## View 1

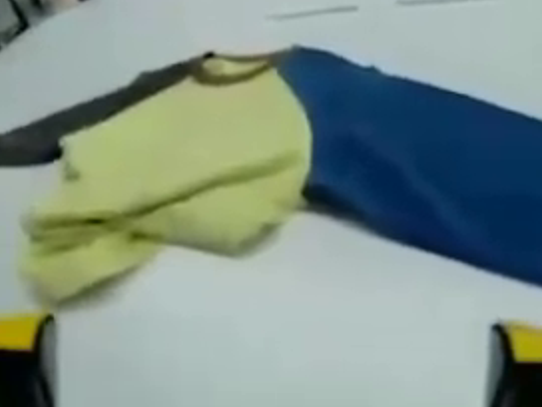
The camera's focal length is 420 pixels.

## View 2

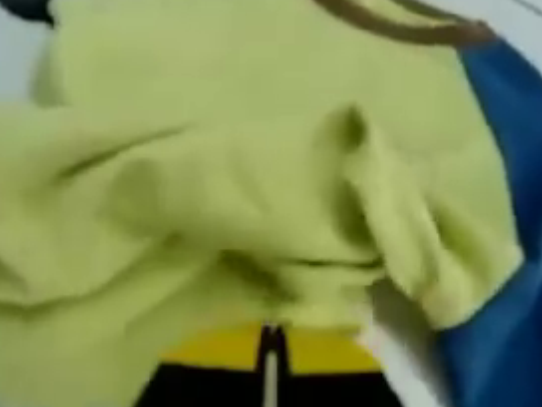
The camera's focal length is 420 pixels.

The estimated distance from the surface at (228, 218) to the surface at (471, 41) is 7in.
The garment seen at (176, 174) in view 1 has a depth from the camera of 13in.
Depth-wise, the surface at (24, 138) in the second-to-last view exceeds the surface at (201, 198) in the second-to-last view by 10in.
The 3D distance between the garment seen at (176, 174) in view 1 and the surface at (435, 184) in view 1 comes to 8in.
